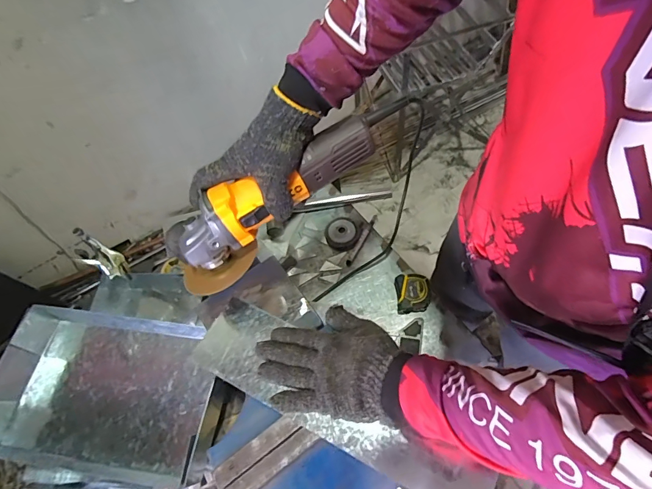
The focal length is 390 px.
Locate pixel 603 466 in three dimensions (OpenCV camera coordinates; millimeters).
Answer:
(161, 129, 214)

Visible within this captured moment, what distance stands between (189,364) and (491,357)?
547 millimetres

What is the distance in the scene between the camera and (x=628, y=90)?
0.20 metres

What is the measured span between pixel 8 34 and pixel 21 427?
84.9 cm

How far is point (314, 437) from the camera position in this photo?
44.9cm

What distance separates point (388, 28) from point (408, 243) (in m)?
1.12

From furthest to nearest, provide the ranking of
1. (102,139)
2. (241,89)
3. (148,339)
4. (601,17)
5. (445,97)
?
(445,97), (241,89), (102,139), (148,339), (601,17)

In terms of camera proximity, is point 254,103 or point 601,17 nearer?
point 601,17

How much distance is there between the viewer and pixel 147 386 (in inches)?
27.53

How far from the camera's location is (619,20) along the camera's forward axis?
187 millimetres

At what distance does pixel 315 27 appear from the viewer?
0.40 meters

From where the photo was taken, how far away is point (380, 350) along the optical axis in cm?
43.4

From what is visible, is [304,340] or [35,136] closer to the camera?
[304,340]

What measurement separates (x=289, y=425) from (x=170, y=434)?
1.000 feet

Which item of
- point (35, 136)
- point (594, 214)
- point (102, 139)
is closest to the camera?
point (594, 214)

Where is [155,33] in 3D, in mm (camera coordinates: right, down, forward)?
(-464, -581, 1105)

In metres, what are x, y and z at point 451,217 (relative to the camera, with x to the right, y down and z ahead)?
(0.495, -0.104, 1.490)

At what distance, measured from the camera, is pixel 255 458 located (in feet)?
1.47

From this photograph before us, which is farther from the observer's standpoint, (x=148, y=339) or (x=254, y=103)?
(x=254, y=103)

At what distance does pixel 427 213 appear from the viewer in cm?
150.1

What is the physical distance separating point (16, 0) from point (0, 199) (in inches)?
21.46

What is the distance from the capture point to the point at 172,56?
116.9 cm

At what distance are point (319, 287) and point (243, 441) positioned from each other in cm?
39.2
